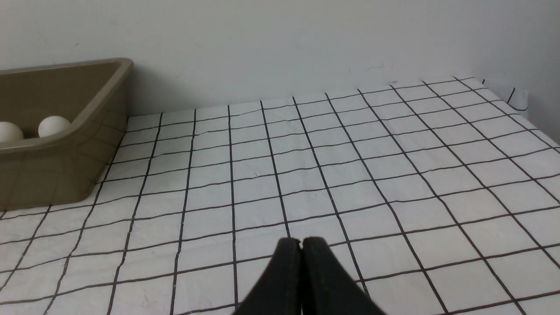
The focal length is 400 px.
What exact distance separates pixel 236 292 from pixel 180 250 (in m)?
0.073

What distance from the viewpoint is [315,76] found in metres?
0.577

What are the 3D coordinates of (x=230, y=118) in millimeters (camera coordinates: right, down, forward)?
(-81, -64, 554)

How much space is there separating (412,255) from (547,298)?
93 mm

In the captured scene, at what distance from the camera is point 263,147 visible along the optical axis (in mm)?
480

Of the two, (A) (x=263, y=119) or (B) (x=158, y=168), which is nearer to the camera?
(B) (x=158, y=168)

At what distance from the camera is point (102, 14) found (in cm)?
50.2

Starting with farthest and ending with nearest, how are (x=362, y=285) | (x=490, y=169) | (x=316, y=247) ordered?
(x=490, y=169) → (x=362, y=285) → (x=316, y=247)

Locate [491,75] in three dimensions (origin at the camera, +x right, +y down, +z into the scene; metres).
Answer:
(0.306, -0.134, 0.602)

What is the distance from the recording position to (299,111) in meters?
0.552

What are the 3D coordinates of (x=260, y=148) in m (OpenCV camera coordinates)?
(-0.034, -0.020, 0.479)

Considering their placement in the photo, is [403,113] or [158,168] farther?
[403,113]

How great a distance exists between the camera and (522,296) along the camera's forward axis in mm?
279

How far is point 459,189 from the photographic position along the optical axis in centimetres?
38.3

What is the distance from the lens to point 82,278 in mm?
331

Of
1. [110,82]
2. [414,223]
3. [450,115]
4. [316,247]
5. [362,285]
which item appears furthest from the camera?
[450,115]

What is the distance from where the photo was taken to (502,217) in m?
0.346

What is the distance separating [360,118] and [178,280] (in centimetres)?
31.1

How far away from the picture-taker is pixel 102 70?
52.0cm

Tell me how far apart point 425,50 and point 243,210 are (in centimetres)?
36.8

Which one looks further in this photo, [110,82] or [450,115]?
[450,115]

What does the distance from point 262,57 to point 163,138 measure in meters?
0.175

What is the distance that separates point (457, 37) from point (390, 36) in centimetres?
9.7
